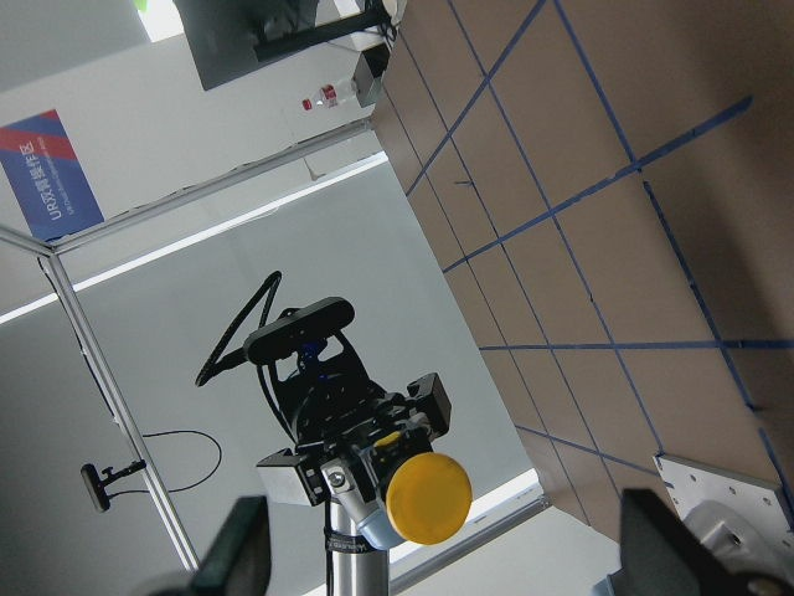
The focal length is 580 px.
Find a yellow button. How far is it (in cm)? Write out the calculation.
Position in the image: (428, 496)
Endpoints: (412, 540), (445, 456)
Apparent span = sqrt((445 - 412)**2 + (540 - 456)**2) = 90 px
True span ~ 3.6 cm
Depth = focal length * true span / apparent span = 580 * 3.6 / 90 = 23.2 cm
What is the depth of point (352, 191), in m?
2.637
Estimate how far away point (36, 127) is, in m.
2.529
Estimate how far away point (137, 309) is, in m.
2.467
